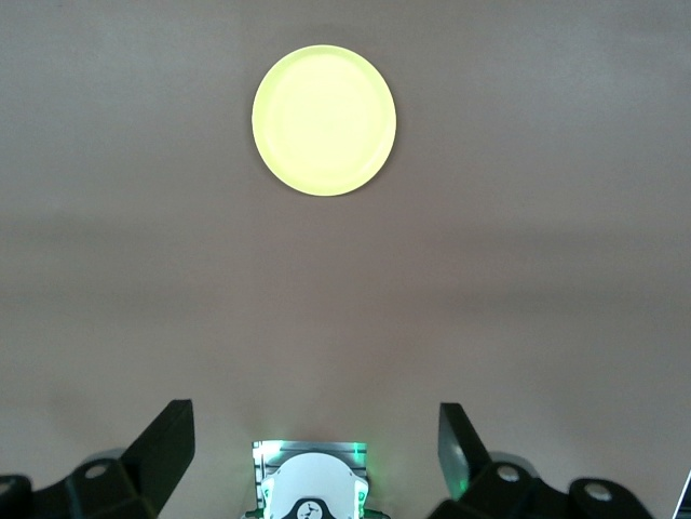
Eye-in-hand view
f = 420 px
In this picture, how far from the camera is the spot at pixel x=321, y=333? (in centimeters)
64.5 centimeters.
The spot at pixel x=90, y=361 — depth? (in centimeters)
66.4 centimeters.
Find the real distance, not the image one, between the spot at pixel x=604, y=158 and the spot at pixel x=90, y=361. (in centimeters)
82.3 centimeters.
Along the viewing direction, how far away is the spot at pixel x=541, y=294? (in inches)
24.5 inches.
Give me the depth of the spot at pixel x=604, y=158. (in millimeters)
560 millimeters.
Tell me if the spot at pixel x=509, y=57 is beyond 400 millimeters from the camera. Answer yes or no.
Yes.
